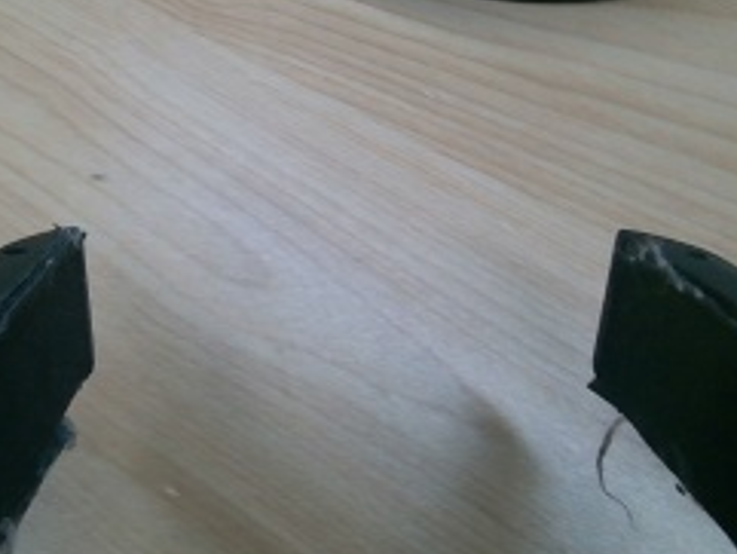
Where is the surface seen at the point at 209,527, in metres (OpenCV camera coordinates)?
(-0.026, 0.040, 0.106)

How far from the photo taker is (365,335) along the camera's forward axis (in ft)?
0.410

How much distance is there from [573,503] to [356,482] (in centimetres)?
3.6

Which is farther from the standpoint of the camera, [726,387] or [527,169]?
[527,169]

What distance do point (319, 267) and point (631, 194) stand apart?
7.0 cm

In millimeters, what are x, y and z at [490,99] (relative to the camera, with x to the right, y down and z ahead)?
(28, -41, 156)

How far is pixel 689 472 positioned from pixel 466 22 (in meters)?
0.121

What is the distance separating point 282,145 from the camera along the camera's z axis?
143 mm

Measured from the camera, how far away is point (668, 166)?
6.04 inches

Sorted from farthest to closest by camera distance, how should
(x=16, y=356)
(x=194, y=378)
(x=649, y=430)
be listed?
(x=194, y=378) > (x=649, y=430) > (x=16, y=356)

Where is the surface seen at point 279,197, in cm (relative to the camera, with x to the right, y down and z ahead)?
(-1.9, -1.7, 13.7)

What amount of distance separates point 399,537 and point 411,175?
0.235 ft

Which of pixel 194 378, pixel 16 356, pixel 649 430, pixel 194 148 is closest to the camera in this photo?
pixel 16 356

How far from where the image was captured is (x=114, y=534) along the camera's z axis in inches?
4.07

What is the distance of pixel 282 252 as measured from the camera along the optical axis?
0.430 feet

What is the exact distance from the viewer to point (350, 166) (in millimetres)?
143

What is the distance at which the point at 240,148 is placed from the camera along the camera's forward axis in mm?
141

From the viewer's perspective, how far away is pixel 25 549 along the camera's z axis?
10.0 cm

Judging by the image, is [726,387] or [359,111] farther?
[359,111]

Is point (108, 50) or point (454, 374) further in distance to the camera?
point (108, 50)

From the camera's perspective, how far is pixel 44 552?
10.1 centimetres

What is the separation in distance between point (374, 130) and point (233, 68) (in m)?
0.037

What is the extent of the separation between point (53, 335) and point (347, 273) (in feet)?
0.205
